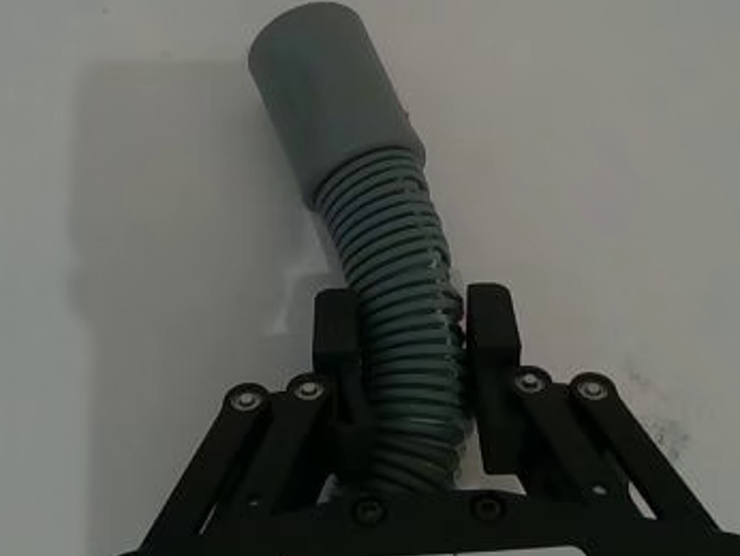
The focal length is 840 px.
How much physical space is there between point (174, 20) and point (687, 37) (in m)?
0.133

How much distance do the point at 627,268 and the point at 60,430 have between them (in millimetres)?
130

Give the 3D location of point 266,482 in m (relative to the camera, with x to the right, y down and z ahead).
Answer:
(-0.017, 0.033, 0.140)

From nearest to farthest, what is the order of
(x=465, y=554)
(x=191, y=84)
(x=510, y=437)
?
(x=465, y=554) < (x=510, y=437) < (x=191, y=84)

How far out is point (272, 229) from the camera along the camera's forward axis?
0.194 meters

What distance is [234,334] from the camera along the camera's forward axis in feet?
0.607

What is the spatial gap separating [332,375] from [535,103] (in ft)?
0.300

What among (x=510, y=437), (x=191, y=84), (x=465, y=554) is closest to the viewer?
(x=465, y=554)

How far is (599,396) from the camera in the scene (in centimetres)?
15.3

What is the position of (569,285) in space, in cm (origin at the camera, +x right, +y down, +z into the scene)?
(4.6, 0.2, 19.4)

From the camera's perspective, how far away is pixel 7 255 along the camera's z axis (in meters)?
0.183

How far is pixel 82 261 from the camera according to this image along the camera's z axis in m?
0.185

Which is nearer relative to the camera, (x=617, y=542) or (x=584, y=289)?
(x=617, y=542)

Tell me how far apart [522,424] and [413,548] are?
0.044 meters

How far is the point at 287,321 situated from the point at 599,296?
7.2 centimetres

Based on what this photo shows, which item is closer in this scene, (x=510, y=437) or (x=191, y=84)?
(x=510, y=437)

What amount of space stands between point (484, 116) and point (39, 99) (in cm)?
10.6

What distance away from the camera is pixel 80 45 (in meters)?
0.201

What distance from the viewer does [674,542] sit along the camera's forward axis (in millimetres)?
116

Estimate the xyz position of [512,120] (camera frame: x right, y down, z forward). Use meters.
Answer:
(0.035, -0.039, 0.205)

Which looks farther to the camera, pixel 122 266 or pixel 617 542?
pixel 122 266

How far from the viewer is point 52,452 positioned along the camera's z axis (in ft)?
0.569

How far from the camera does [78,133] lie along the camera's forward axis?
0.634ft
